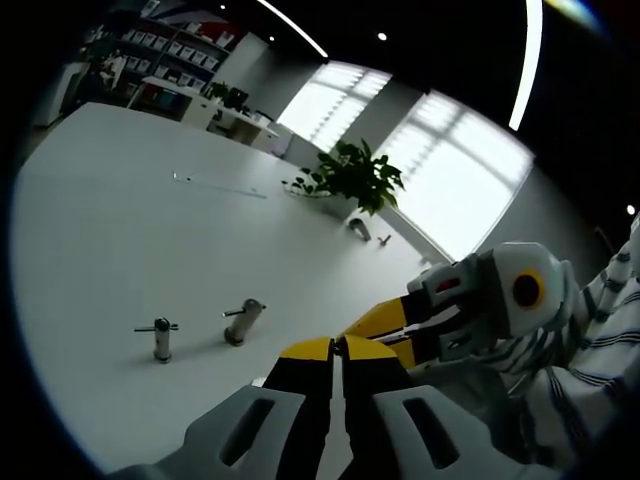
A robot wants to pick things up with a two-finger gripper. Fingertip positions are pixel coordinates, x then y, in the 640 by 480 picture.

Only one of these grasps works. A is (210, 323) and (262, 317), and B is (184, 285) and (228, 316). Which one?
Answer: A

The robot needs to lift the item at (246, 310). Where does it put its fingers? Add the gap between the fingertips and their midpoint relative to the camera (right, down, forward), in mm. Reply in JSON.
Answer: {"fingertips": [[218, 306], [265, 335]], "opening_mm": 58, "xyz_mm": [-97, 80, 198]}

